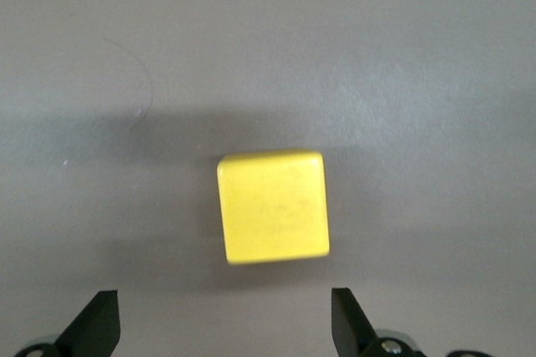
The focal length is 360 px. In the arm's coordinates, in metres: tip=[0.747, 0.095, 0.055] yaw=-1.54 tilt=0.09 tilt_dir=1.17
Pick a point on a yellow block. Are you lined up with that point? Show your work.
Yellow block: at (272, 191)
Spot straight below the gripper: (237, 257)
Error right in the picture ≈ 0.022 m
Error up in the picture ≈ 0.047 m
Picture right, in the arm's axes = (cos(yaw), sin(yaw)) = (cos(-1.54), sin(-1.54)) = (0.031, -1.000)
Picture up, in the arm's axes = (-sin(yaw), cos(yaw)) = (1.000, 0.031)
Move = error right × picture right + error up × picture up = 0.022 × (0.031, -1.000) + 0.047 × (1.000, 0.031) = (0.048, -0.021) m
Goal = tip + move = (0.747, 0.095) + (0.048, -0.021) = (0.795, 0.074) m
Length of the move = √(0.048² + (-0.021)²) = 0.052 m
Lined up (within 0.02 m)? 0.052 ≥ 0.02, so no
